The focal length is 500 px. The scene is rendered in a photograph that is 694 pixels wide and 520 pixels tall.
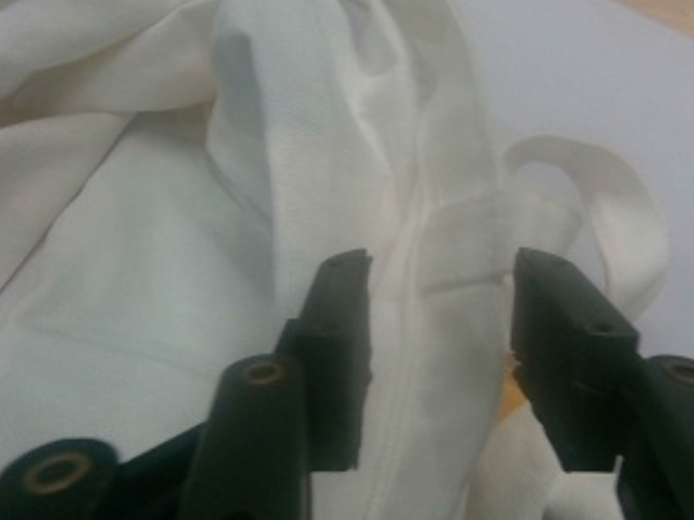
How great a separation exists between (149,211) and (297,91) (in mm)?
102

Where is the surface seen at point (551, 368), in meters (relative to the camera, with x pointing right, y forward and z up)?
(0.034, 0.080, -0.018)

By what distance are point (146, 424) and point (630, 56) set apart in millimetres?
320

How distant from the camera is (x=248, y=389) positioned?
0.070m

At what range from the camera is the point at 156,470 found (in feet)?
0.217

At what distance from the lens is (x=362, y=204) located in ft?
0.460

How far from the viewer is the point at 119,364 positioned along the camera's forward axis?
6.80 inches

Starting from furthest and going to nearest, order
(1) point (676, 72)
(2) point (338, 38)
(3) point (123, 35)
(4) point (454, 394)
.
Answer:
(1) point (676, 72) → (3) point (123, 35) → (2) point (338, 38) → (4) point (454, 394)

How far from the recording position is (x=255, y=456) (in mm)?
58

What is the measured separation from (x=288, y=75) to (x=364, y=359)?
0.086m

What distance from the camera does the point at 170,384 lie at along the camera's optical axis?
170mm

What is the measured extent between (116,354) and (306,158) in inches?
3.80

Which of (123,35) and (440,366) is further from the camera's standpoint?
(123,35)

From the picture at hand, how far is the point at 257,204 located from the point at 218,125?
3.7 cm

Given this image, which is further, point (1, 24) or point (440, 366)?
point (1, 24)

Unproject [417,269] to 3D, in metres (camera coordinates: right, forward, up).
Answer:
(0.019, 0.130, -0.002)

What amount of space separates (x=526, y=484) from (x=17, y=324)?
0.534 ft

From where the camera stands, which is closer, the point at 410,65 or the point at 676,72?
the point at 410,65

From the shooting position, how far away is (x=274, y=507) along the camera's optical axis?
51 mm

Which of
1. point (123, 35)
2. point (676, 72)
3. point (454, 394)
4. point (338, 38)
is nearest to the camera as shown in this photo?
point (454, 394)

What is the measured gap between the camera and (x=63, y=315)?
0.582 ft

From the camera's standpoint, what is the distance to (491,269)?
0.102m

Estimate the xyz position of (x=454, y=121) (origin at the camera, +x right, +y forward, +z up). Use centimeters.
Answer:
(3.1, 14.4, 4.0)
